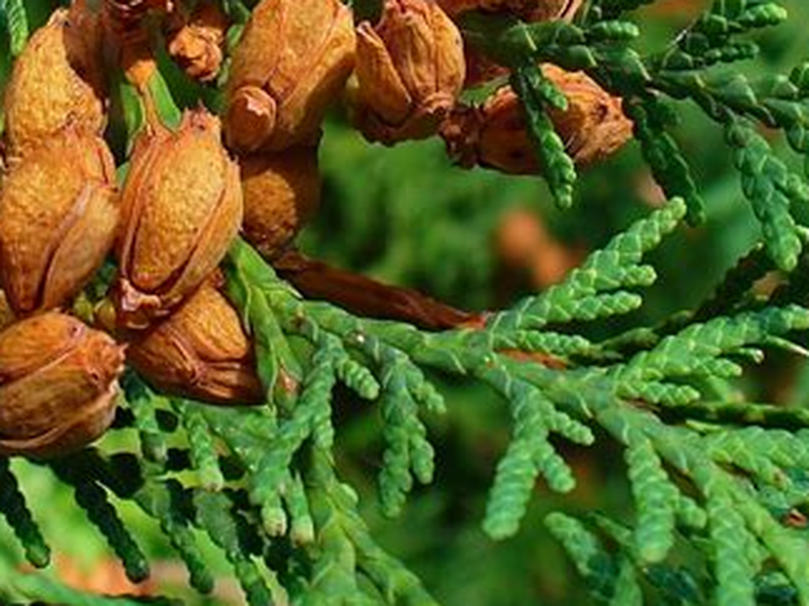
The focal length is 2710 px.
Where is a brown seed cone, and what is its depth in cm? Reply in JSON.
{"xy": [174, 214], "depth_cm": 13.9}
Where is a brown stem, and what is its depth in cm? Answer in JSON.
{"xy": [386, 301], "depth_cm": 15.5}
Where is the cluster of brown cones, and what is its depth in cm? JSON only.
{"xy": [271, 61], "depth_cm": 14.4}
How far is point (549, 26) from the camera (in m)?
0.15
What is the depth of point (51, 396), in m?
0.14
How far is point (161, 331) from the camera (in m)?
0.14
